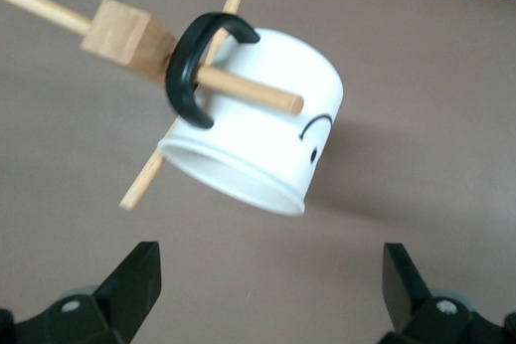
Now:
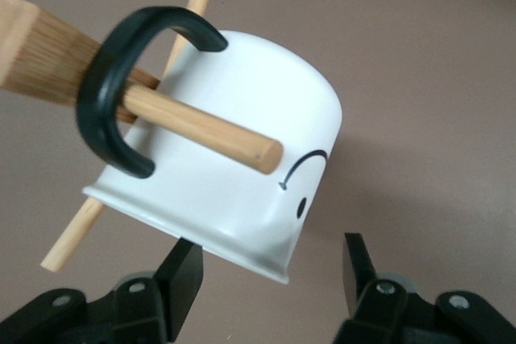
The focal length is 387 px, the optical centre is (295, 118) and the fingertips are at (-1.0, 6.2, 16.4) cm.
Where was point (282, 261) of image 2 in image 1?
[300, 191]
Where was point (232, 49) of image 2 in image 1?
[263, 41]
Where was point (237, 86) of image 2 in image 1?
[268, 67]
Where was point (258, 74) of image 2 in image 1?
[282, 58]
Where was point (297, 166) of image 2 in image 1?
[310, 124]
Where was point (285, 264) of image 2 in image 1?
[303, 195]
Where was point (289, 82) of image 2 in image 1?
[304, 64]
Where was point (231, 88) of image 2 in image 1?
[263, 69]
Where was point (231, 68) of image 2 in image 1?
[263, 54]
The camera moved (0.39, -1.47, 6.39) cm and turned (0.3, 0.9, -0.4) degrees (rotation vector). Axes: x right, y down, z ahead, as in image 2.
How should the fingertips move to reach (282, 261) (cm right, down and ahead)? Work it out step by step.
Match in image 1: (300, 191)
Lens distortion: small
With the camera's turn undone = (300, 191) rotated by (-0.3, -0.9, 0.4) degrees = (293, 193)
Parallax in y = 193 - 261 = -68 px
Pixels from centre = 193 - 118 = 75 px
Depth = (focal length · move down - pixels from centre · move ahead) / parallax = (387 · (-1.47) - 75 · 6.39) / (-68) = (-568.89 - 479.25) / (-68) = -1048.14 / (-68) = 15.4 cm
Right of the camera = (x - centre x) · depth / focal length = (282 - 295) · 15.4 / 387 = -0.5 cm
Down from the camera = (y - centre y) · depth / focal length = (261 - 118) · 15.4 / 387 = 5.7 cm
From the fingertips = (right, down, depth) - fingertips = (-0.5, 5.7, 15.4) - (-1.0, 6.2, 16.4) = (0.5, -0.5, -1.0) cm
Between the fingers? yes
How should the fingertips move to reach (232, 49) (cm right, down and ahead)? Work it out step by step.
Match in image 1: (263, 41)
Lens distortion: small
With the camera's turn undone = (263, 41) rotated by (-0.3, -0.9, 0.4) degrees = (257, 43)
Parallax in x = 257 - 232 = 25 px
Pixels from centre = 257 - 295 = -38 px
Depth = (focal length · move right - pixels from centre · move ahead) / parallax = (387 · 0.39 - (-38) · 6.39) / 25 = (150.93 - (-242.82)) / 25 = 393.75 / 25 = 15.8 cm
Right of the camera = (x - centre x) · depth / focal length = (232 - 295) · 15.8 / 387 = -2.6 cm
Down from the camera = (y - centre y) · depth / focal length = (49 - 118) · 15.8 / 387 = -2.8 cm
From the fingertips = (right, down, depth) - fingertips = (-2.6, -2.8, 15.8) - (-1.0, 6.2, 16.4) = (-1.6, -9.0, -0.6) cm
Between the fingers? no
